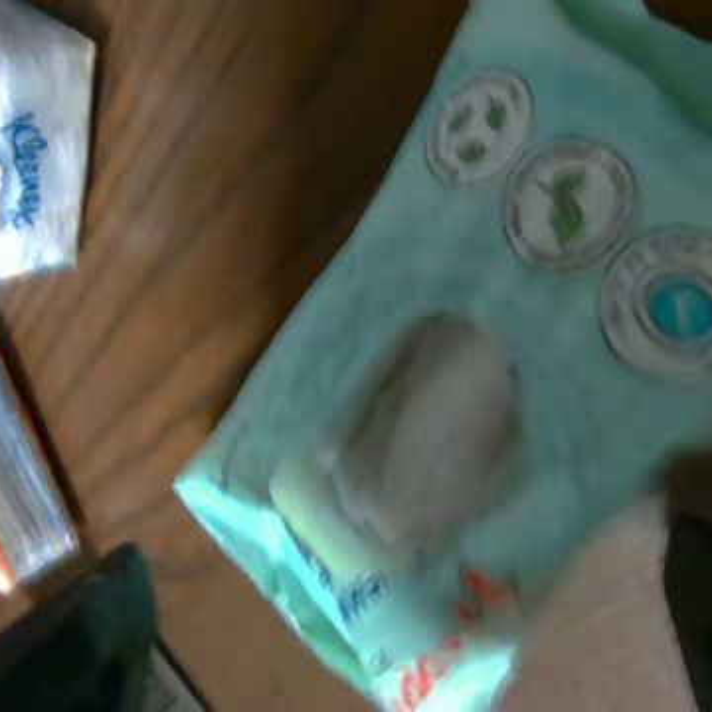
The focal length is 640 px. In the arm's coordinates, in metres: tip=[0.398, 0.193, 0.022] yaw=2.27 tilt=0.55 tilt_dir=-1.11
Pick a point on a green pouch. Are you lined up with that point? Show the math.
Green pouch: pixel (556, 396)
Where the gripper would land: (388, 588)
Error right in the picture ≈ 0.023 m
Error up in the picture ≈ 0.037 m
Picture right, in the arm's axes = (cos(yaw), sin(yaw)) = (cos(2.27), sin(2.27)) = (-0.644, 0.765)
Picture up, in the arm's axes = (-sin(yaw), cos(yaw)) = (-0.765, -0.644)
Move = error right × picture right + error up × picture up = 0.023 × (-0.644, 0.765) + 0.037 × (-0.765, -0.644) = (-0.043, -0.006) m
Target = tip + move = (0.398, 0.193) + (-0.043, -0.006) = (0.355, 0.187) m
Distance to move = √((-0.043)² + (-0.006)²) = 0.043 m
Lined up (within 0.02 m)? 0.043 ≥ 0.02, so no
